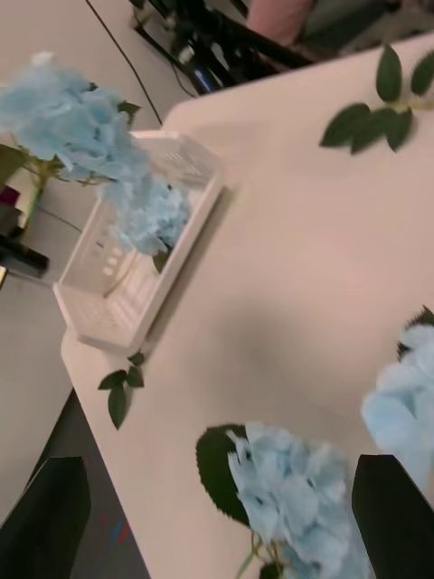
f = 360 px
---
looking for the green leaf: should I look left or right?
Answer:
right
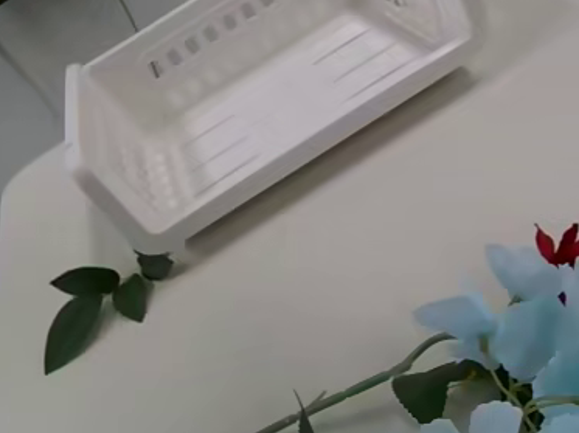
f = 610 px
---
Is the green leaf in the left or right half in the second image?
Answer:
left
